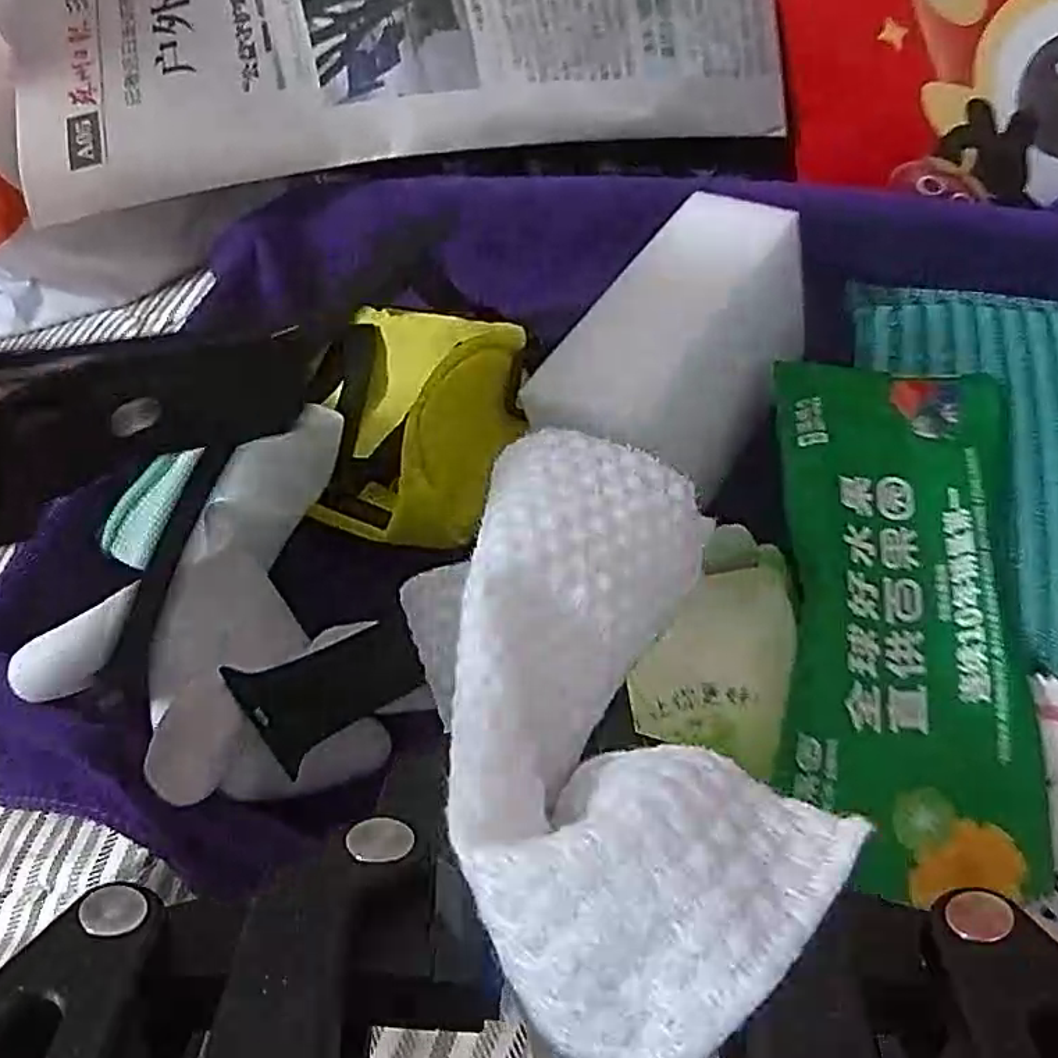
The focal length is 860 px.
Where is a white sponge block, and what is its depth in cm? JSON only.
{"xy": [668, 344], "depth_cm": 17.8}
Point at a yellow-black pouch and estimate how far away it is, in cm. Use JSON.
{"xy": [431, 413], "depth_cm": 20.6}
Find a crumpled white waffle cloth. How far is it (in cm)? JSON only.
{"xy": [570, 622], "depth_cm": 10.2}
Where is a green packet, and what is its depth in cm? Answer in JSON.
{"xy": [904, 622], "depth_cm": 15.5}
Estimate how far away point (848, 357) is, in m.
0.220
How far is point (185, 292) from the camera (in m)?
0.352
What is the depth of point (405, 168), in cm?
28.7
